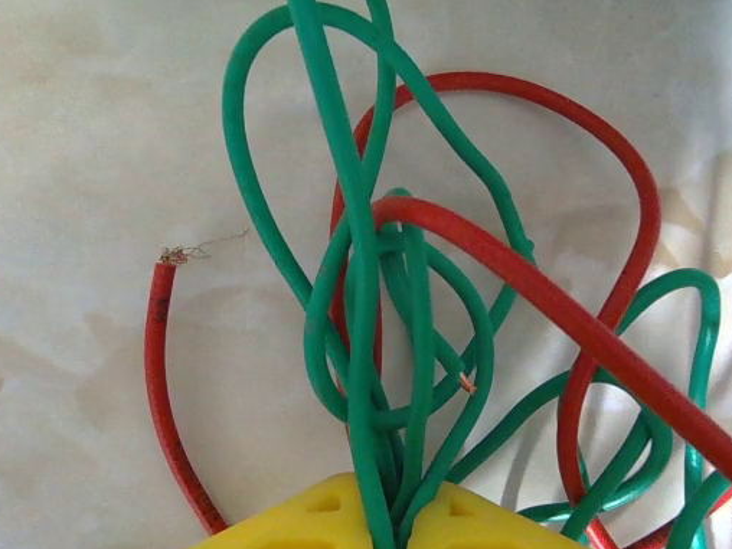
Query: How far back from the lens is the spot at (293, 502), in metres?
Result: About 0.081 metres.
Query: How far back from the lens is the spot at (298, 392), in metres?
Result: About 0.101 metres.
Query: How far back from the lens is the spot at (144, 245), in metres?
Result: About 0.099 metres.
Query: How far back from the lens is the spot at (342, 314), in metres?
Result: About 0.091 metres.
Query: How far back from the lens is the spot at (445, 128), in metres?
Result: About 0.104 metres.
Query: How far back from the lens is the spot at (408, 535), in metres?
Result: About 0.072 metres.
